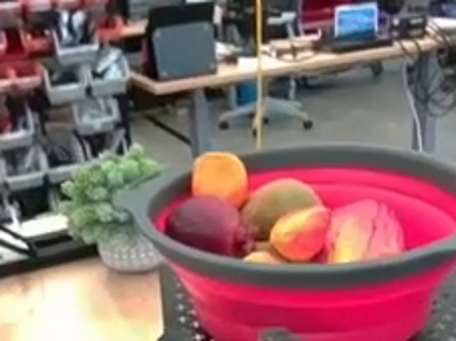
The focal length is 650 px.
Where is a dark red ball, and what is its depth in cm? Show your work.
Position in the image: (204, 224)
Edges: (172, 211), (250, 237)
Size in the image = √((250 - 172)² + (237 - 211)²) = 82 px
Actual size ≈ 4.7 cm
Distance = focal length × actual size / size in the image = 650 × 4.7 / 82 = 37.3 cm
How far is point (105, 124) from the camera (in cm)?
243.9
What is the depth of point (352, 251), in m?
0.359
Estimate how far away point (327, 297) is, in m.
0.307
